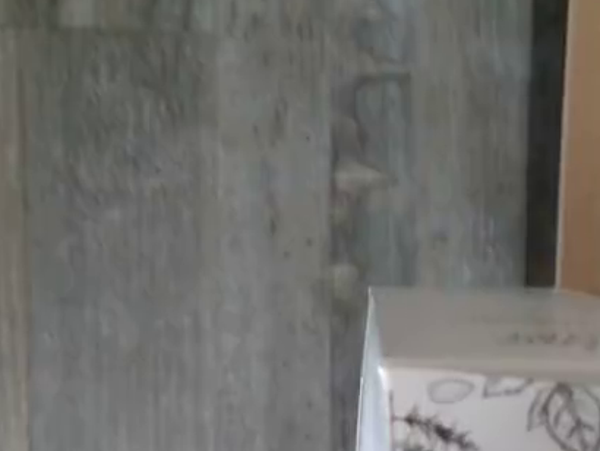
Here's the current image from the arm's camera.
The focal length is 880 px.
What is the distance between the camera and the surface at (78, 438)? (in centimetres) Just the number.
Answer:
42.8
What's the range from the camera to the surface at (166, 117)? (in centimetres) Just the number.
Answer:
41.8
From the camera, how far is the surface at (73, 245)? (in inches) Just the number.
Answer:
16.6
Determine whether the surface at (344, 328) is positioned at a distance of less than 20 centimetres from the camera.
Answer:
no
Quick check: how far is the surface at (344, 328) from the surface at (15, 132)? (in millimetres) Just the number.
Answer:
178
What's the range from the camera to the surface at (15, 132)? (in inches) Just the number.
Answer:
16.5
